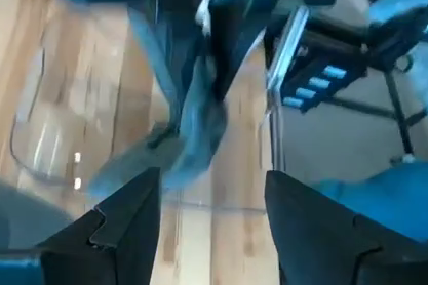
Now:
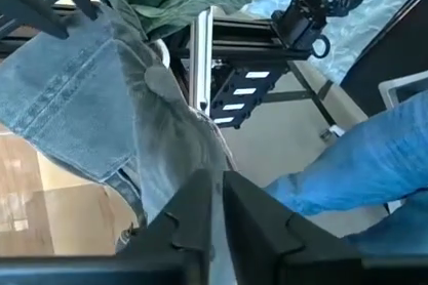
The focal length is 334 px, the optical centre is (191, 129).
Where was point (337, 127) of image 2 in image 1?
[411, 156]
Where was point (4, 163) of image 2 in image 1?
[136, 72]
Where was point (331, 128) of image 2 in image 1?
[404, 156]
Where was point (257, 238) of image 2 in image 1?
on the gripper
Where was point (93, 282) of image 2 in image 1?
on the gripper
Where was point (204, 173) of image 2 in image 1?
on the gripper
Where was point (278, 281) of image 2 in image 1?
on the gripper
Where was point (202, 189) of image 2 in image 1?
on the gripper
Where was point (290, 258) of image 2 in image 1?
on the gripper
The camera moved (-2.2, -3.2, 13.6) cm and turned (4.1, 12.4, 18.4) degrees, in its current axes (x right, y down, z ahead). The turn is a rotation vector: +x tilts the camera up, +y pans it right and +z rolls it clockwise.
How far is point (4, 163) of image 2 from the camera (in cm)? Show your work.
Same point in image 1: (136, 72)
Lens distortion: small
With the camera's turn undone = (136, 72) rotated by (-4.1, -12.4, -18.4) degrees = (47, 126)
Disparity in x = 47 - 4 = 43 px
Pixels from centre = 47 - 191 = -144 px
Depth = (focal length × move right - pixels from centre × move ahead) / disparity = (334 × (-2.2) - (-144) × 13.6) / 43 = (-734.8 - (-1958.4)) / 43 = 1223.6 / 43 = 28.5 cm
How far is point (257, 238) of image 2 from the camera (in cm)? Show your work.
Same point in image 1: it moves with the camera, so can't triangulate
Estimated depth ≈ 6.9 cm
